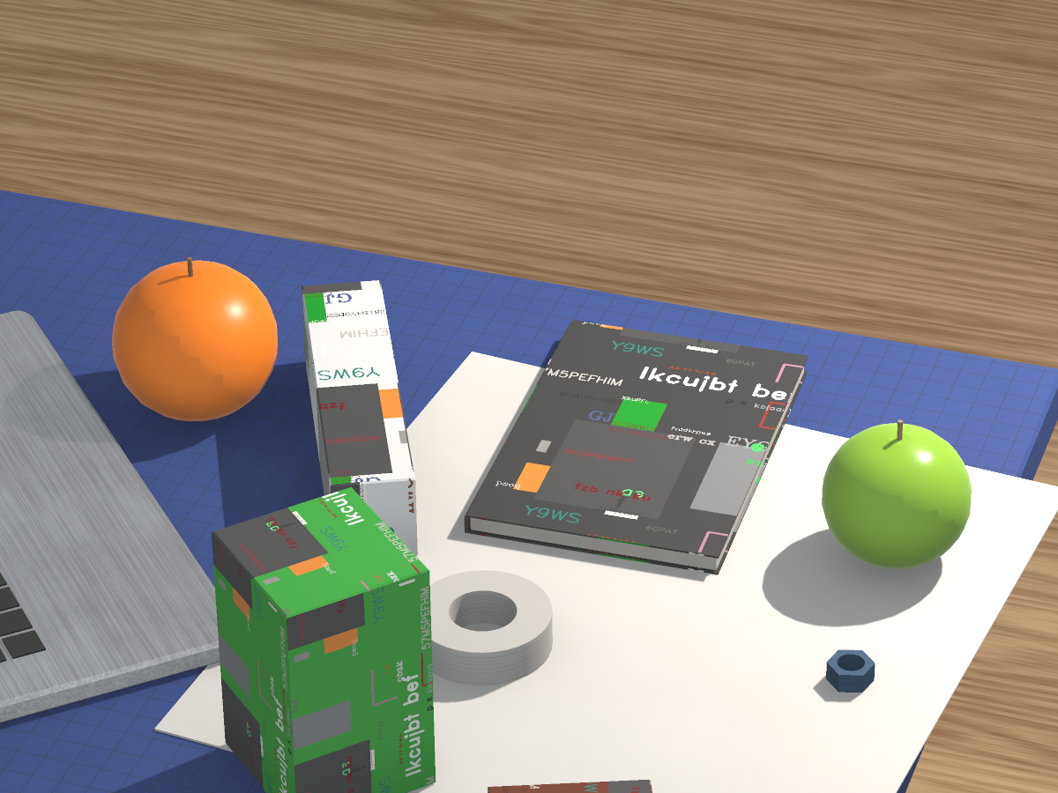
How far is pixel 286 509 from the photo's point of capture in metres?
1.70

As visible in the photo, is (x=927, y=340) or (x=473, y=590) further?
(x=927, y=340)

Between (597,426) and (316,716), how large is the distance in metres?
0.33

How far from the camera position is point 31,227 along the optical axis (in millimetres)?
2140

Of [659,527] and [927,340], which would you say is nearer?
[659,527]

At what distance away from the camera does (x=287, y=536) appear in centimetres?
168.3

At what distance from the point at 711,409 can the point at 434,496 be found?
15.2 centimetres

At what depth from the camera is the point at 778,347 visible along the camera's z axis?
2029 millimetres

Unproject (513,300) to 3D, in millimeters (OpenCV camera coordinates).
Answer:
(-8, -51, 2071)

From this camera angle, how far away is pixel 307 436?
1.96 m

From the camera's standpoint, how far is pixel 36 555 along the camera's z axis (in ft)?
6.09

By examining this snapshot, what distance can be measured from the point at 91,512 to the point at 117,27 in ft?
7.33

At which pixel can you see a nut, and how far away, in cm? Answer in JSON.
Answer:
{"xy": [850, 670], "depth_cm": 177.6}

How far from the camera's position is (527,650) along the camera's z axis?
178.4 cm

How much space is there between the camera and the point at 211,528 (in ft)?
6.22

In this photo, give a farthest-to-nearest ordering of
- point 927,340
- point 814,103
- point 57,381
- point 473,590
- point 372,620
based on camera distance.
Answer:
point 814,103 > point 927,340 > point 57,381 > point 473,590 > point 372,620

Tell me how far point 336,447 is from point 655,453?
0.543 feet

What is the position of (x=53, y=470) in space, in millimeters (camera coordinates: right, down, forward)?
(-235, 37, 1916)
